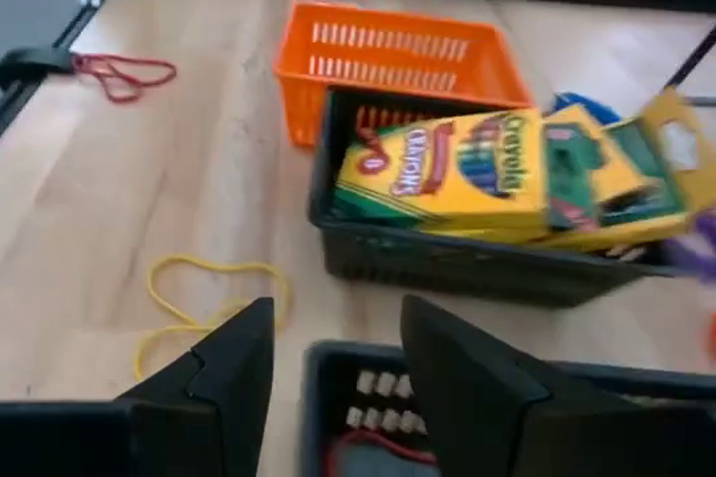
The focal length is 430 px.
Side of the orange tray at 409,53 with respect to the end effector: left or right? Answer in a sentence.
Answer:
With respect to the fingers, the orange tray at 409,53 is located on the right.
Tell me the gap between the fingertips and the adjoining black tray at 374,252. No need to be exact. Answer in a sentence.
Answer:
Measured from the fingertips, the adjoining black tray at 374,252 is 9 cm away.
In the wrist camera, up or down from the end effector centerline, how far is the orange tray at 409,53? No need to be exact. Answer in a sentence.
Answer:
In the eye-in-hand camera, the up/down gap between the gripper's aim and the orange tray at 409,53 is 7 cm up.
